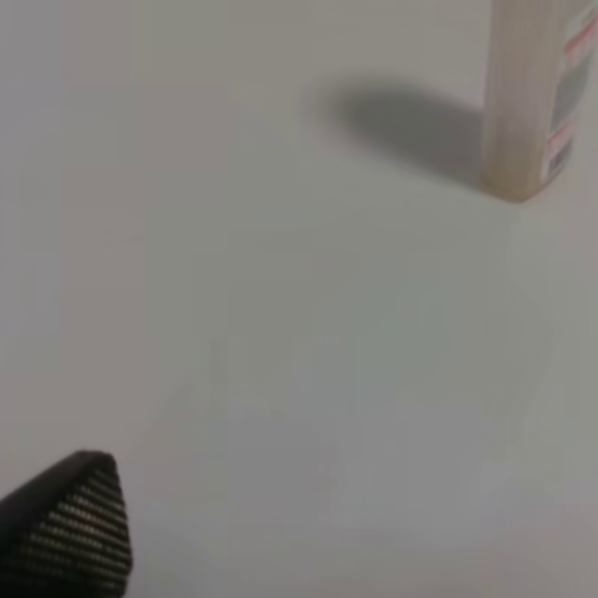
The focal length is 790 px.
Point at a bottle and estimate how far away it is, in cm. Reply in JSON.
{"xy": [543, 39], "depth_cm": 36.8}
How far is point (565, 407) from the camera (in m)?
0.363
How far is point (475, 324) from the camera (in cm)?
39.2
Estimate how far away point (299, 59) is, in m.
0.534
